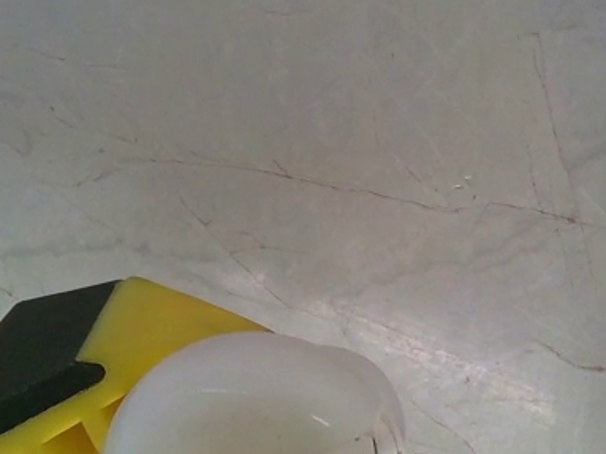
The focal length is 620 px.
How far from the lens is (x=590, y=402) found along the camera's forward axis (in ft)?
0.69

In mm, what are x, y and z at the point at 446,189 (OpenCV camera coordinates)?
(48, -12, 205)

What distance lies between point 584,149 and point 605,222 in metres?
0.02

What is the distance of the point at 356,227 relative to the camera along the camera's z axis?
8.64 inches

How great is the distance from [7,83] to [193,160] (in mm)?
83

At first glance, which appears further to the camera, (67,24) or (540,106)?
(67,24)

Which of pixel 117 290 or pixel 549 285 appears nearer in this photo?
pixel 117 290

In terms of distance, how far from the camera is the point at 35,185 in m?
0.26

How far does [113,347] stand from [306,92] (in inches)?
4.96

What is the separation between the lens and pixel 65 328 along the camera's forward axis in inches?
4.79

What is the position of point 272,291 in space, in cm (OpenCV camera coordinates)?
(-1.1, 2.5, 23.8)

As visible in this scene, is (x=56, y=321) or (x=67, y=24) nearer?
(x=56, y=321)

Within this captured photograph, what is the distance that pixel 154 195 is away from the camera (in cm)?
24.3

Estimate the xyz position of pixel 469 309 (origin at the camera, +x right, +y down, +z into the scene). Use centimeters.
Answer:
(5.8, 2.9, 21.4)

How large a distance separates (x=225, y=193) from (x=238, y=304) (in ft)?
0.15

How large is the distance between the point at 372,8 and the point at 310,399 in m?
0.14

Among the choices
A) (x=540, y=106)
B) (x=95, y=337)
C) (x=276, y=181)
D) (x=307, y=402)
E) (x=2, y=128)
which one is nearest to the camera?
(x=307, y=402)

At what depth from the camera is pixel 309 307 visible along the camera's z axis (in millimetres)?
235

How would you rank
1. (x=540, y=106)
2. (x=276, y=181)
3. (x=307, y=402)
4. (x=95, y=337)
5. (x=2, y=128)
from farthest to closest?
(x=2, y=128), (x=276, y=181), (x=540, y=106), (x=95, y=337), (x=307, y=402)

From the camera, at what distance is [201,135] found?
229 millimetres

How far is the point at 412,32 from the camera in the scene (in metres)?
0.20

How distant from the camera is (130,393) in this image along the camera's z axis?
0.10 meters

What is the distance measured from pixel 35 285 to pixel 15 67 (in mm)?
92
